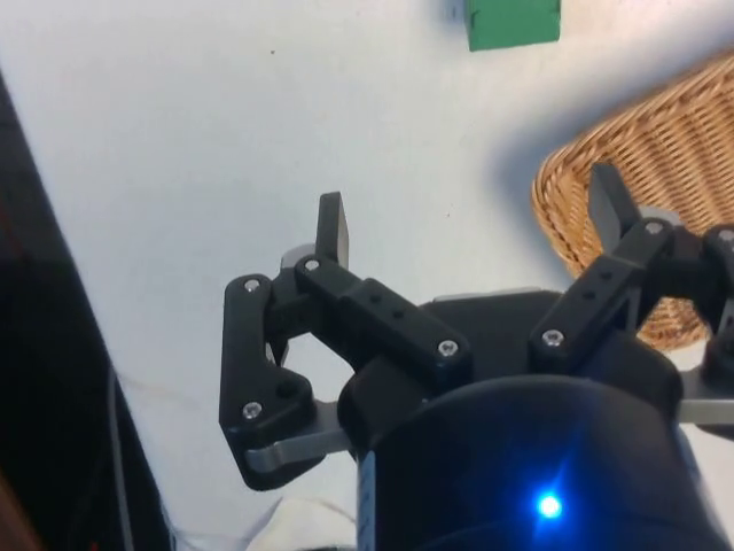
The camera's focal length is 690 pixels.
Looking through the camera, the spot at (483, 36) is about fifteen inches away.
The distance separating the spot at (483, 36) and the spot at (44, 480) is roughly fifty-two inches.
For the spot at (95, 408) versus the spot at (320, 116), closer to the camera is the spot at (320, 116).
